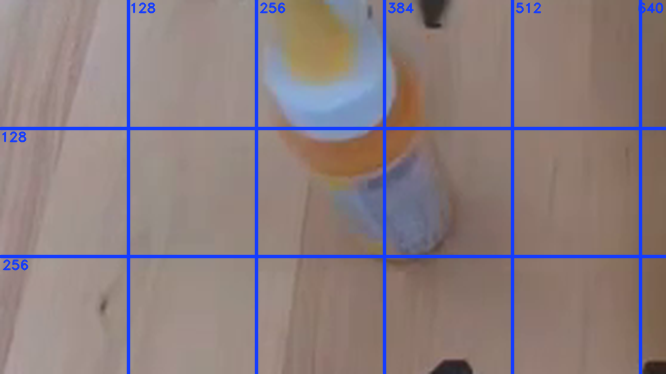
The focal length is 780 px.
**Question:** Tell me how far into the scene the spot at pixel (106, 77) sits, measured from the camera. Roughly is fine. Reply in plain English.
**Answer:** The spot at pixel (106, 77) appears at a camera distance of 31 cm.

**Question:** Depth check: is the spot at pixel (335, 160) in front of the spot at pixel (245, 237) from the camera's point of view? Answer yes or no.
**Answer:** yes

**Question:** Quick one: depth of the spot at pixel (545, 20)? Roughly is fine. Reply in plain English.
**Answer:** Looking through the camera, the spot at pixel (545, 20) is about 27 cm away.

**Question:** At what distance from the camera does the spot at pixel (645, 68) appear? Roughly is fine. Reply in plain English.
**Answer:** The spot at pixel (645, 68) sits 26 cm from the camera.

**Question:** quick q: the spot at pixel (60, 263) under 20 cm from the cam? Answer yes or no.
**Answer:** no

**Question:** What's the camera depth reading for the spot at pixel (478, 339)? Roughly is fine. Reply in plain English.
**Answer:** The camera is separated from the spot at pixel (478, 339) by 23 cm.

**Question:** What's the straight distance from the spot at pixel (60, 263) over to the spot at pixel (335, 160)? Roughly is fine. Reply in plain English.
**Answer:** The Euclidean distance from the spot at pixel (60, 263) to the spot at pixel (335, 160) measures 13 cm.

